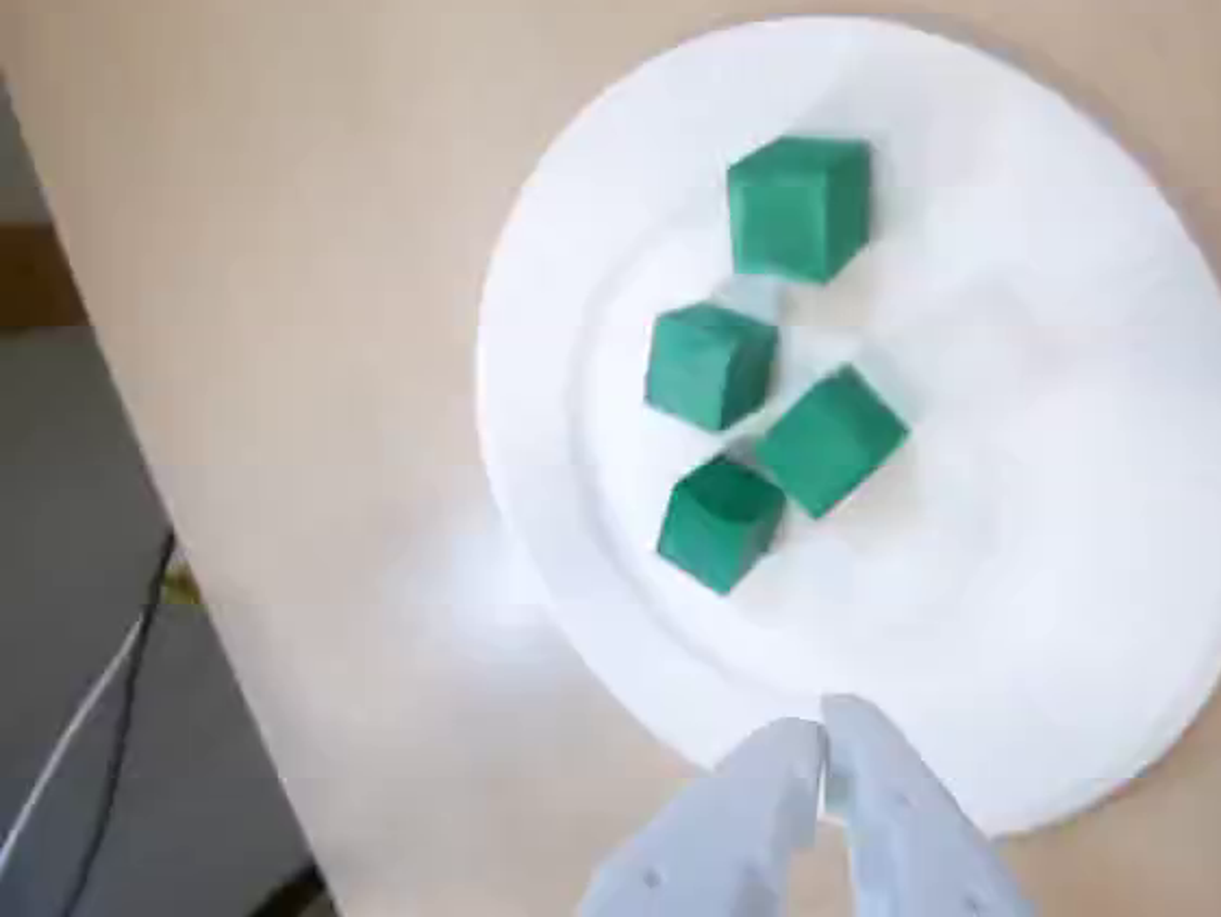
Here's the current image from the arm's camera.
Operator: Please work out how wide the green block at (x=798, y=194) is.
Robot: 31 mm.
Operator: please estimate depth for the green block at (x=798, y=194)
Robot: 156 mm.
